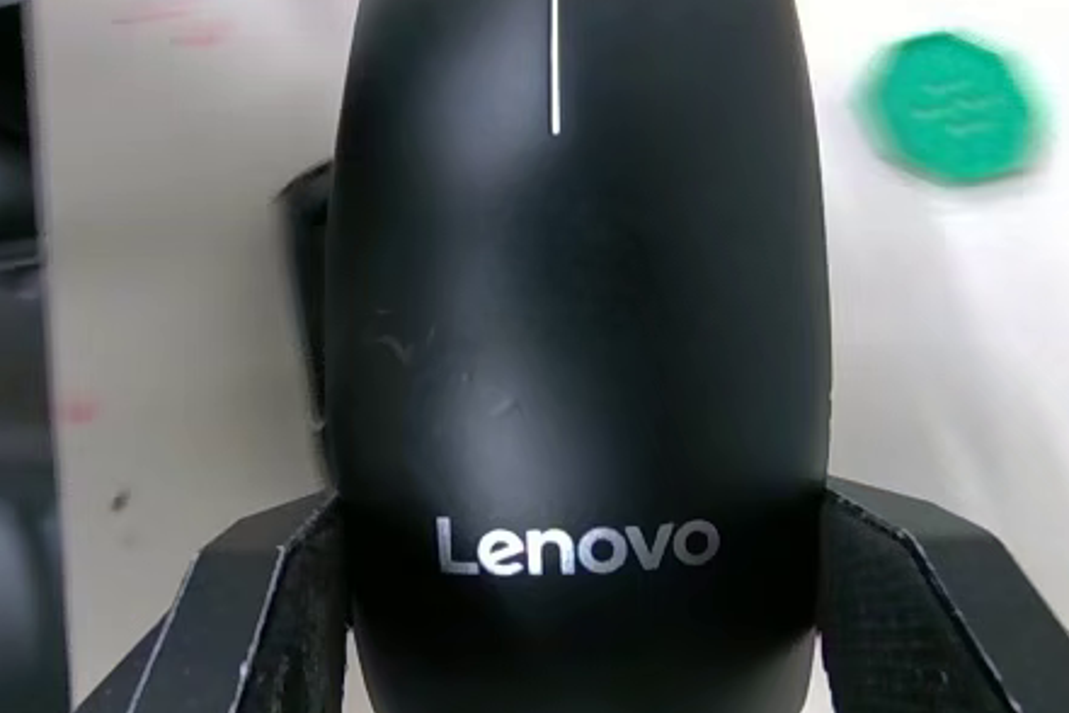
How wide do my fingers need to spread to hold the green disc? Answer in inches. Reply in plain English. The span of the green disc from edge to edge is 1.6 inches.
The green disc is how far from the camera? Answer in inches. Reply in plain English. The depth of the green disc is 9.4 inches.
